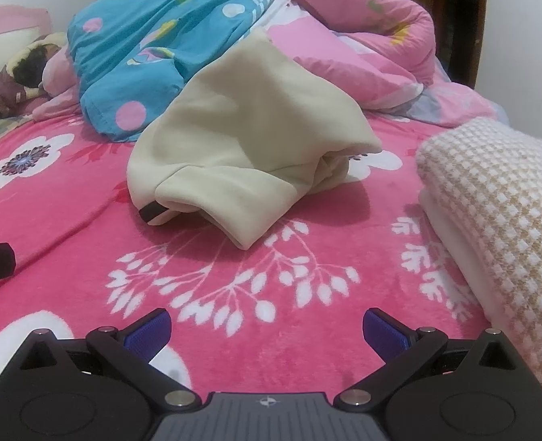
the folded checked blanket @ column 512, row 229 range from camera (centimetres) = 17.2
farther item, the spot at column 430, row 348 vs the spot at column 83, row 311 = spot at column 83, row 311
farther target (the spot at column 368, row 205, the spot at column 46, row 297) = spot at column 368, row 205
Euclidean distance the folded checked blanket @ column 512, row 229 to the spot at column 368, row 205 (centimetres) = 18.9
